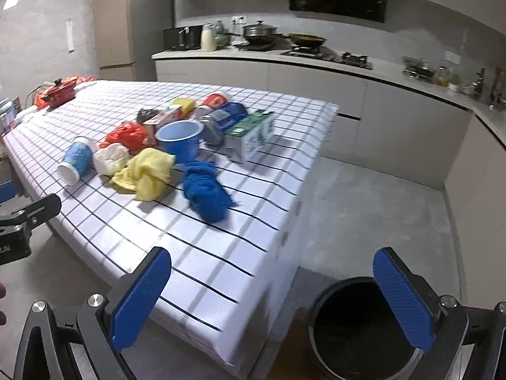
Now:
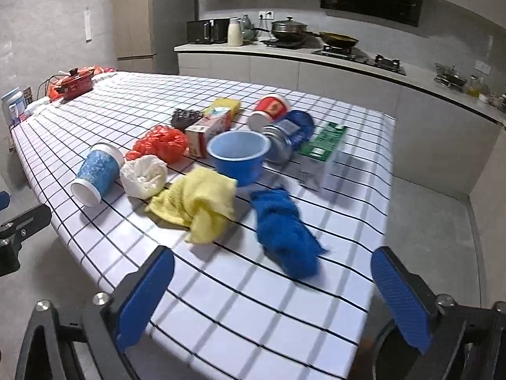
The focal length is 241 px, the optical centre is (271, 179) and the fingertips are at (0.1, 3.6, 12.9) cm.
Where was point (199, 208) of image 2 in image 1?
[143, 174]
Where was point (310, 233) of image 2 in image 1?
[225, 191]
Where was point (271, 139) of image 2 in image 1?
[205, 125]
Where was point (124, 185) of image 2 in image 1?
[96, 167]
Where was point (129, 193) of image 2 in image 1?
[99, 173]
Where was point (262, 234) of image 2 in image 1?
[185, 191]
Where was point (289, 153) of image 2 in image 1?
[221, 136]
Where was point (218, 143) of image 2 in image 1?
[164, 130]
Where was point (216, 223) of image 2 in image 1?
[156, 185]
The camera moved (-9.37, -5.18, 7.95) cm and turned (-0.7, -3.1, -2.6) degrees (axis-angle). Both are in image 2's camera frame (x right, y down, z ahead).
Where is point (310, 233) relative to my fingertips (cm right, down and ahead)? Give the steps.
Match in image 1: (225, 191)
Lens distortion: small
Corrected for the turn = (225, 191) rotated by (0.7, 3.1, 2.6) degrees = (238, 186)
Parallax in x = 238 - 310 = -72 px
Pixels from centre = 238 - 271 = -33 px
Depth = (focal length · move right - pixels from centre · move ahead) / parallax = (241 · (-9.37) - (-33) · 7.95) / (-72) = (-2258.17 - (-262.35)) / (-72) = -1995.82 / (-72) = 27.7 cm
Right of the camera ≈ 4.6 cm
Down from the camera ≈ 6.4 cm
From the fingertips = (right, down, depth) - fingertips = (4.6, 6.4, 27.7) - (0.1, 3.6, 12.9) = (4.5, 2.8, 14.8) cm
Would closing now pinch that exact spot? no
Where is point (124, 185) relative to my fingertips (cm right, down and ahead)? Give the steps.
Match in image 1: (96, 167)
Lens distortion: too large to triangulate
Depth ≈ 28.6 cm
Right of the camera ≈ -20.2 cm
Down from the camera ≈ 0.8 cm
From the fingertips = (right, down, depth) - fingertips = (-20.2, 0.8, 28.6) - (0.1, 3.6, 12.9) = (-20.3, -2.8, 15.7) cm
Would closing now pinch that exact spot? no
